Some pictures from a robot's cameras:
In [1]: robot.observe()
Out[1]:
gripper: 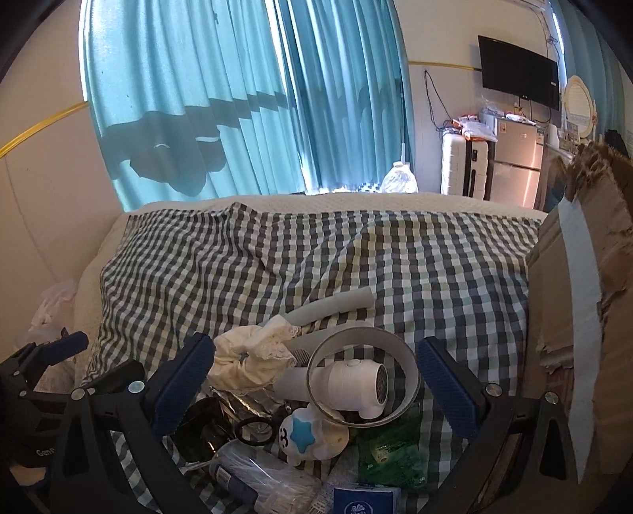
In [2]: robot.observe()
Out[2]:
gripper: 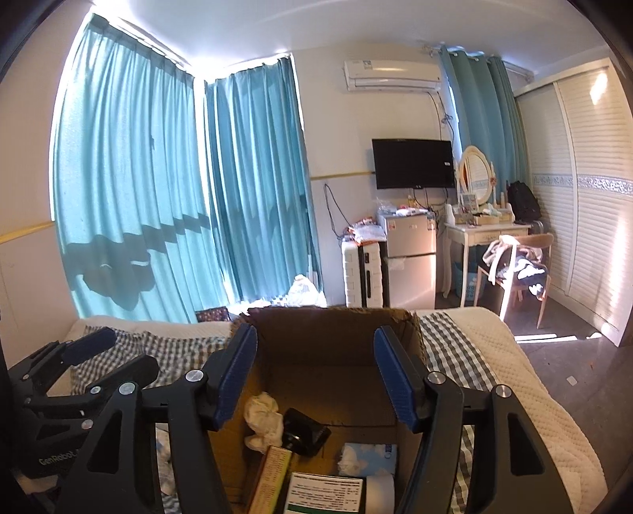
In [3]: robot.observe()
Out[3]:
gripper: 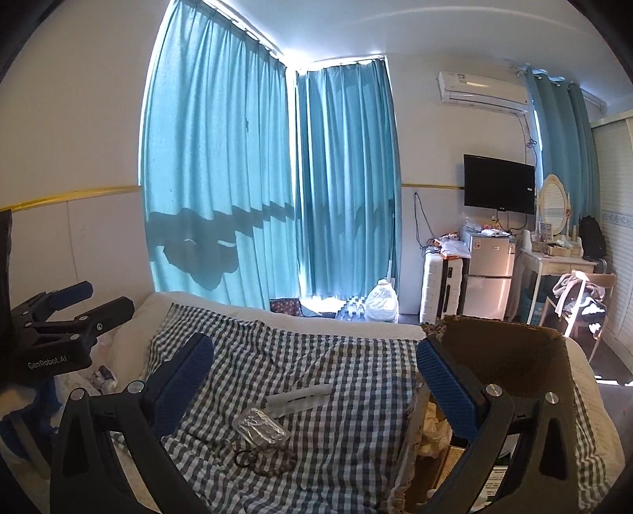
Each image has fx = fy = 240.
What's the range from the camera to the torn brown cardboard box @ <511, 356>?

27.5 centimetres

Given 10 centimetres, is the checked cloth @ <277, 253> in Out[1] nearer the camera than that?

nope

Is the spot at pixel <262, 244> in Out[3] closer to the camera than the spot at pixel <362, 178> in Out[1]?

yep

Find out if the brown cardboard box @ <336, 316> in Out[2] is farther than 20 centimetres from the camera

yep

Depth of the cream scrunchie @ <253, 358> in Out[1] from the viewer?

20.1 centimetres

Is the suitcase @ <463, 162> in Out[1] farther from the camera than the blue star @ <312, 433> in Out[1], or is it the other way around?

the suitcase

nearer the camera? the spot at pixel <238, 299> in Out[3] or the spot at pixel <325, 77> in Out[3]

the spot at pixel <238, 299> in Out[3]

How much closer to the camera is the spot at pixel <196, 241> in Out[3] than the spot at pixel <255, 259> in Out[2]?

119.1 centimetres

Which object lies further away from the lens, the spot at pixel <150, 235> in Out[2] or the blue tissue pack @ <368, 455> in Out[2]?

the spot at pixel <150, 235> in Out[2]

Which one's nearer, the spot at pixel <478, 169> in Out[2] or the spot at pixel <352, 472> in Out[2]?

the spot at pixel <352, 472> in Out[2]

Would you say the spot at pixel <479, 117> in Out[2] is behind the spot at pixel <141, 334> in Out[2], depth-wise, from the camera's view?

yep

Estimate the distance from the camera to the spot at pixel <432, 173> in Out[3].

183.2 centimetres

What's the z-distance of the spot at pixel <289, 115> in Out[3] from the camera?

206.3 centimetres

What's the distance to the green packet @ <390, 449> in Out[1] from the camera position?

13.4 centimetres

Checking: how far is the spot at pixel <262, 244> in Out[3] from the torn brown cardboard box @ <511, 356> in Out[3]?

160.8 centimetres

